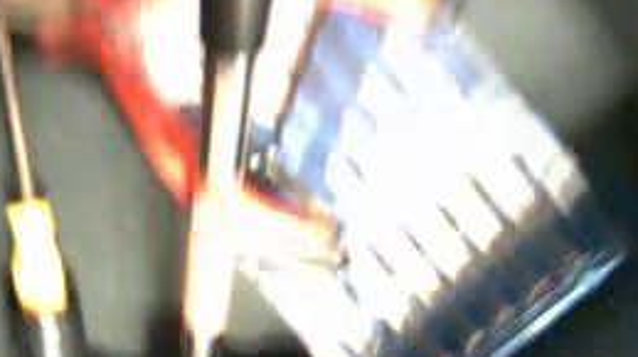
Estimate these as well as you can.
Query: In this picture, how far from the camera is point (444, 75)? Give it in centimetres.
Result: 19.4 cm
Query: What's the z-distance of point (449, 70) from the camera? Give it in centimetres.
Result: 19.4 cm
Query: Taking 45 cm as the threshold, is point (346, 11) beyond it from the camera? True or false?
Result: False
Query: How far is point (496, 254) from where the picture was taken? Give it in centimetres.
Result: 20.3 cm
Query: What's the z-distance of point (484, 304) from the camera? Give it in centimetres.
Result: 20.4 cm
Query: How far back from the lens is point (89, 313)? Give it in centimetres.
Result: 19.5 cm
